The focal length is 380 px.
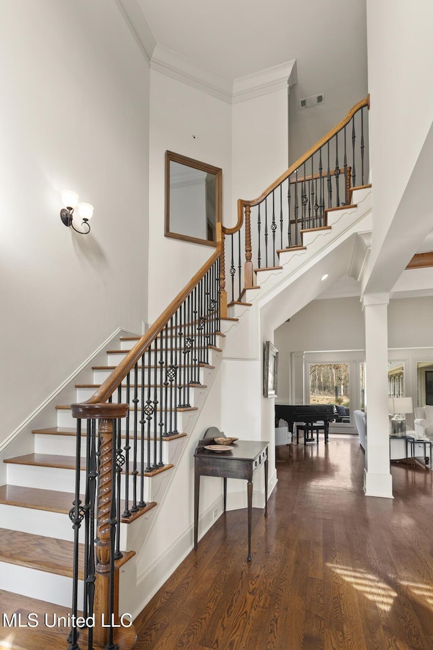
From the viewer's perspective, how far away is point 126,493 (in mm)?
2123

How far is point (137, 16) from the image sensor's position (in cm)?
494

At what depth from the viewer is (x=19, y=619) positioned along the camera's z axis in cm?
188

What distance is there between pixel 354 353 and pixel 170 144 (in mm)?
6552

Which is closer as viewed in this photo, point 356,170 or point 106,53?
point 106,53

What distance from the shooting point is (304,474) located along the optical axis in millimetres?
5617

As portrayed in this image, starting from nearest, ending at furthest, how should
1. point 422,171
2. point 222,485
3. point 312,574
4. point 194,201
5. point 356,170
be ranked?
point 422,171, point 312,574, point 222,485, point 194,201, point 356,170

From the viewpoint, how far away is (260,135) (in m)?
6.04

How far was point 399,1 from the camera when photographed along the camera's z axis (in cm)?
177

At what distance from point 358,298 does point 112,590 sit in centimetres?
886

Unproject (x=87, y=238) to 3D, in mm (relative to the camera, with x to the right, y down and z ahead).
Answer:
(-1313, -878, 3910)

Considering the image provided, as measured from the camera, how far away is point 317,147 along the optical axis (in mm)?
4441

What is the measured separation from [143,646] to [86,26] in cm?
533

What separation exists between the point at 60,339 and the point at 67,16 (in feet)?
10.4

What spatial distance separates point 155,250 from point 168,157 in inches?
54.9

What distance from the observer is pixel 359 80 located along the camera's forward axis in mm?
6320

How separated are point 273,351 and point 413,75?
12.5ft

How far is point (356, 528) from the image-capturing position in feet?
11.6

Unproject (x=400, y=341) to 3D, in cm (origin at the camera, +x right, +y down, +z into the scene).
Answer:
(427, 38, 889)

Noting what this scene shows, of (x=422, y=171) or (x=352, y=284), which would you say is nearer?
(x=422, y=171)

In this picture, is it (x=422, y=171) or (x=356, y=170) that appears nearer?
(x=422, y=171)

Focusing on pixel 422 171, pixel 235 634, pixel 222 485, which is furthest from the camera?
pixel 222 485

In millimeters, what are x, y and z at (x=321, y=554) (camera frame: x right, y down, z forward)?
(823, 1796, 3002)
